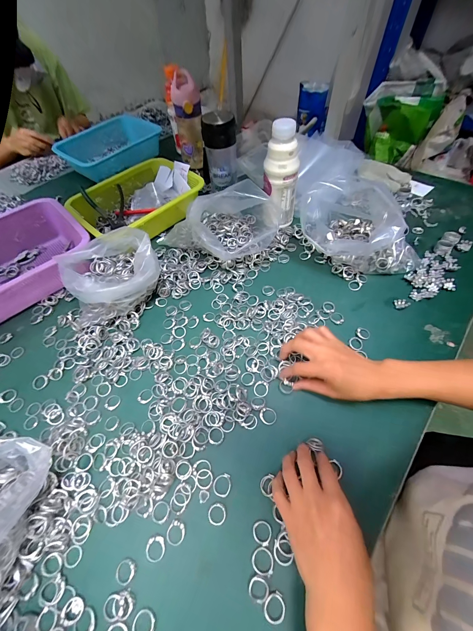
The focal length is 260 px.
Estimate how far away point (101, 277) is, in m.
0.39
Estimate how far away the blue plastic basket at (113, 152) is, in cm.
74.7
